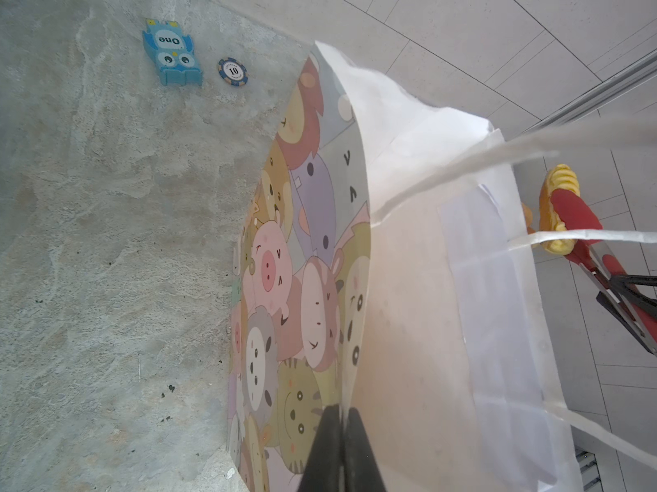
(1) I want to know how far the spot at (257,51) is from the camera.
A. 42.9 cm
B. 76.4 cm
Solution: A.
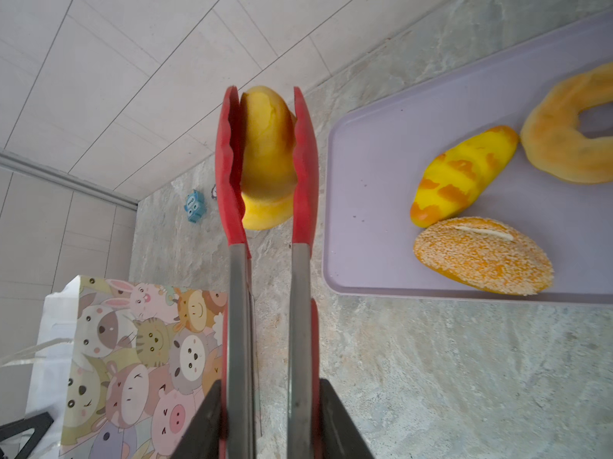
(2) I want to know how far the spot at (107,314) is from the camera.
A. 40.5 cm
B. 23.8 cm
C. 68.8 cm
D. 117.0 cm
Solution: B.
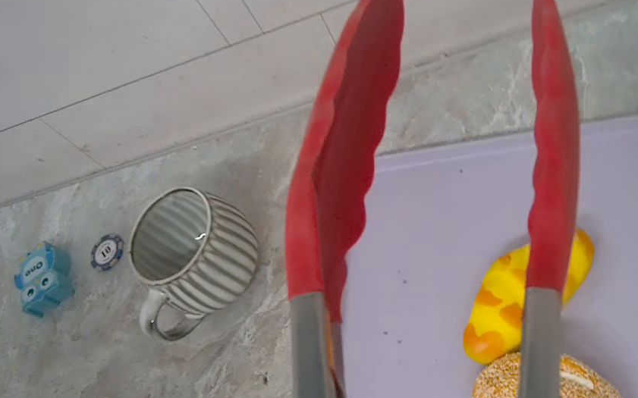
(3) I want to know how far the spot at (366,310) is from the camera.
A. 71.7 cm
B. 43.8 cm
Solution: B.
